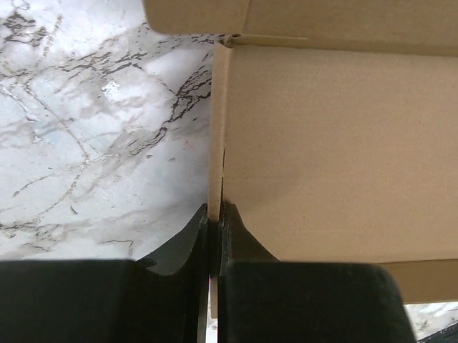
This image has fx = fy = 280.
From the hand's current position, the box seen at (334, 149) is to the right.
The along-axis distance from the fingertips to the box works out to two centimetres.
